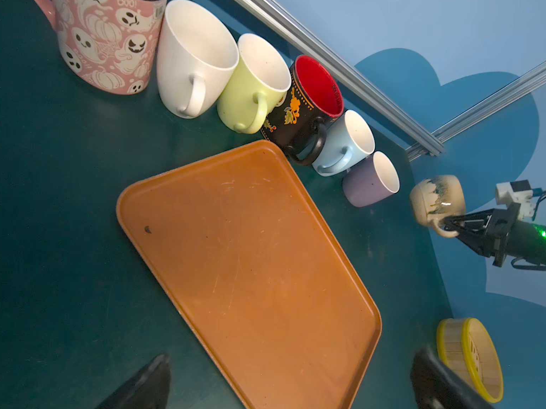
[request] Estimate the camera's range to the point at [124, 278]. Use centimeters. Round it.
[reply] ~24 cm.
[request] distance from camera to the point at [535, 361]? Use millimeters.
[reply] ~487 mm.
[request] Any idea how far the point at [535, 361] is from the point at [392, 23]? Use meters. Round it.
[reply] ~0.79 m.
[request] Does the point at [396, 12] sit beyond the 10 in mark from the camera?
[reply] Yep.
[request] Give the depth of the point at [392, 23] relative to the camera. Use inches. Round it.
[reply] ~20 in.
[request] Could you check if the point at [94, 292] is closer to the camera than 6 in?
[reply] Nope.
